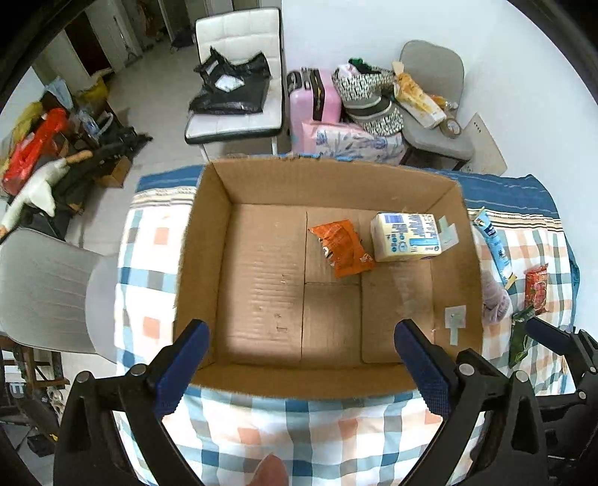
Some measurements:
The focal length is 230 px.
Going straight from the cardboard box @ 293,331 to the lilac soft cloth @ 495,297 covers 36 cm.
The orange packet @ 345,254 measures 5 cm across.
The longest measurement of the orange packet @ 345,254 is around 8 cm.
